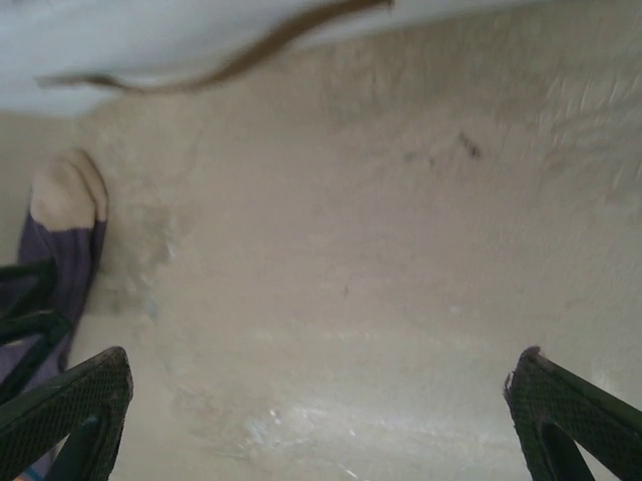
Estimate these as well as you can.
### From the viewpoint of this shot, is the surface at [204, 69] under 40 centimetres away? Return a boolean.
True

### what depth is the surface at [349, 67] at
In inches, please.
7.4 inches

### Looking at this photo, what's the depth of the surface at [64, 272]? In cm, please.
27.6 centimetres

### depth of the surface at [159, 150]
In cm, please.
24.4 centimetres

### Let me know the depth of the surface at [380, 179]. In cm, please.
18.7 centimetres

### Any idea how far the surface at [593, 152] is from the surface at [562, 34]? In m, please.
0.047 metres

